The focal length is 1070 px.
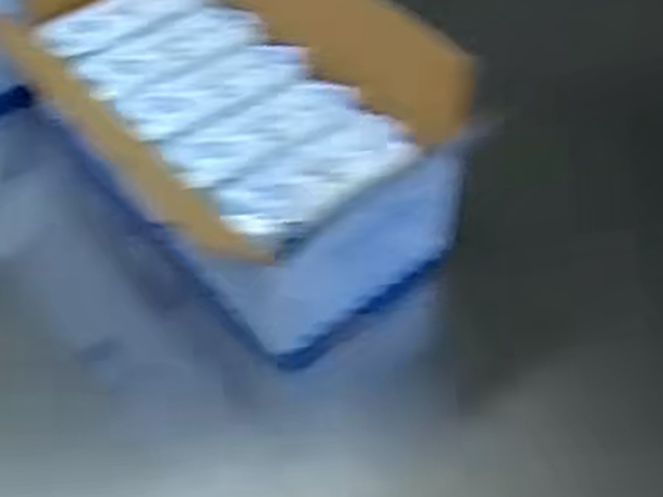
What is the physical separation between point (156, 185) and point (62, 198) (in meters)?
0.325

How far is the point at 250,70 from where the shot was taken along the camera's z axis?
1.022 m

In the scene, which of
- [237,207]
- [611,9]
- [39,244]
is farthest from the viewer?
[611,9]

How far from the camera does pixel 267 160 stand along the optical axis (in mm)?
906

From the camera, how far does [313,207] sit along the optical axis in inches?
34.08

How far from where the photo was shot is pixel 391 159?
2.949ft

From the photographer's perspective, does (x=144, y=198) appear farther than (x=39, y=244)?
No

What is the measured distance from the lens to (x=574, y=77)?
2039mm

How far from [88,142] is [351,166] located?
0.940 ft

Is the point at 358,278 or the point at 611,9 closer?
the point at 358,278

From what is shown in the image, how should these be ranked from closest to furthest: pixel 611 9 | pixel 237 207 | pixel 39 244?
pixel 237 207, pixel 39 244, pixel 611 9

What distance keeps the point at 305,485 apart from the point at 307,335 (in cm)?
12.0

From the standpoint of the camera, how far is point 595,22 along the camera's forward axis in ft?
6.471

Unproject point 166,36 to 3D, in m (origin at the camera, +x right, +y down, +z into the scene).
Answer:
(-0.168, -0.218, 1.069)

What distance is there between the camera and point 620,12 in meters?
1.917

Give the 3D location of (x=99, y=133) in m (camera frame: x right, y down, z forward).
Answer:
(-0.218, -0.108, 0.981)

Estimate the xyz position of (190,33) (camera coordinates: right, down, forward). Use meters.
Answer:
(-0.145, -0.222, 1.076)

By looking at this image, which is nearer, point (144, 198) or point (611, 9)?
point (144, 198)

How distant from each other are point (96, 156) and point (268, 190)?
220mm

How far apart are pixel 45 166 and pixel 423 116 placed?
514mm

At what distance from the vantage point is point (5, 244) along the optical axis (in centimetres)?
122.5

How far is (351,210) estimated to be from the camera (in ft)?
2.895
